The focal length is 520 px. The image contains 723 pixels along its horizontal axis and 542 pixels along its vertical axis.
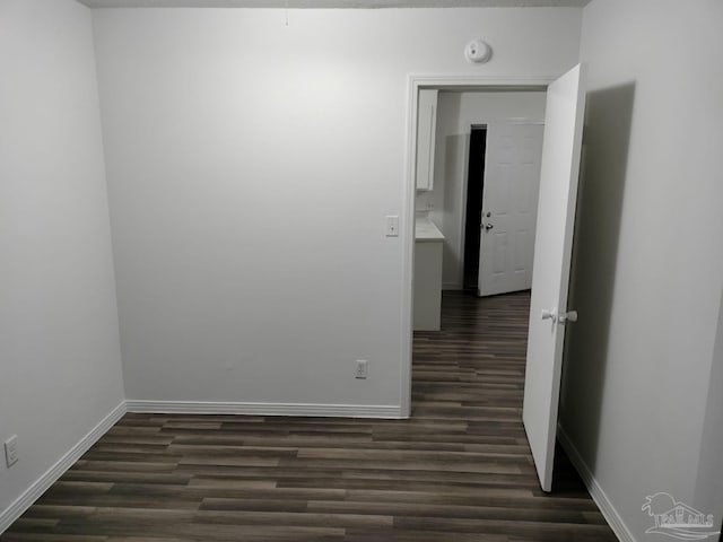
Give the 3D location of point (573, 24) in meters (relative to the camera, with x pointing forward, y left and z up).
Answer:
(2.79, -1.15, 1.34)

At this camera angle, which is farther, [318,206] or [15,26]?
[318,206]

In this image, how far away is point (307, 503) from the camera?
2.45 m

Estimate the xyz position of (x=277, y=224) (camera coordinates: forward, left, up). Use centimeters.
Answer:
(307, 50, 28)

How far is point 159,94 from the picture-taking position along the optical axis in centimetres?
293

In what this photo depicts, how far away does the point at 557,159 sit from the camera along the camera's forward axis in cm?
248

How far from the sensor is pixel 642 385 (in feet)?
6.65

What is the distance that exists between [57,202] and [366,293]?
1.72 meters

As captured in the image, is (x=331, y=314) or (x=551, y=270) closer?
(x=551, y=270)

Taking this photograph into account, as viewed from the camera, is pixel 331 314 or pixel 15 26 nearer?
pixel 15 26

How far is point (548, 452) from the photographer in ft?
8.00

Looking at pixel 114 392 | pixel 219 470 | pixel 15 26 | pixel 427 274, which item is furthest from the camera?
pixel 427 274

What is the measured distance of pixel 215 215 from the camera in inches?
120

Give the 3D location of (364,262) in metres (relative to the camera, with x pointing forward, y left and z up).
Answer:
(3.10, -0.02, 0.05)

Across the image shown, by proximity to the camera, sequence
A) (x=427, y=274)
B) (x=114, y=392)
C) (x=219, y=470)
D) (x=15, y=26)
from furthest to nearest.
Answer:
(x=427, y=274), (x=114, y=392), (x=219, y=470), (x=15, y=26)

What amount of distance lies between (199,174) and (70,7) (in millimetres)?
1030

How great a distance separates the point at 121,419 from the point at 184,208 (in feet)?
4.59

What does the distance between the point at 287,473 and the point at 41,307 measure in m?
1.47

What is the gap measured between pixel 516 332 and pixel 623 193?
112 inches

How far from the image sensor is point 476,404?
3.45m

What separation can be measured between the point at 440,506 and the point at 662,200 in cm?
164

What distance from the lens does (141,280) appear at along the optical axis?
3.15 m

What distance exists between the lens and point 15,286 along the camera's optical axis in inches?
91.1
